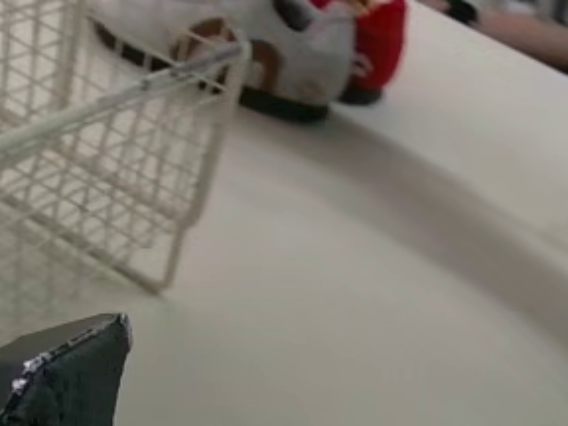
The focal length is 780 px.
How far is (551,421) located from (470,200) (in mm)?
167

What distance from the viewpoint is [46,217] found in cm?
32.1

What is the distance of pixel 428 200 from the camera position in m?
0.444

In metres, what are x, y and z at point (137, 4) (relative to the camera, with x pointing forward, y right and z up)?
(0.451, -0.082, 0.116)

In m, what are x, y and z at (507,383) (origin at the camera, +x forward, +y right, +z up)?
(0.335, 0.099, -0.076)

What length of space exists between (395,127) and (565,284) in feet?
0.509

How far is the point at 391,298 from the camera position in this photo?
358 mm

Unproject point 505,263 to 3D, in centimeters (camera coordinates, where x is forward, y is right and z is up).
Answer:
(41.5, 12.1, -2.7)

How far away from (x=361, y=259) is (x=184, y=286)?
0.097 meters

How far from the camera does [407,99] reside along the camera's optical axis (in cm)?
54.9

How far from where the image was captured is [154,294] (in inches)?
12.31

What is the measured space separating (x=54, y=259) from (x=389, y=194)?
0.646 feet

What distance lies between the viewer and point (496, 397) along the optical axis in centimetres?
32.5

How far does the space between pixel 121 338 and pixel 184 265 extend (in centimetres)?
24.0

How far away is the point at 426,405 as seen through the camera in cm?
30.9

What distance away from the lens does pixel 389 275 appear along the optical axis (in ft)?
1.227

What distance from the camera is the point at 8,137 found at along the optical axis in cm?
18.8

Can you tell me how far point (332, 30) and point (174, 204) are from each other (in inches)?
7.43
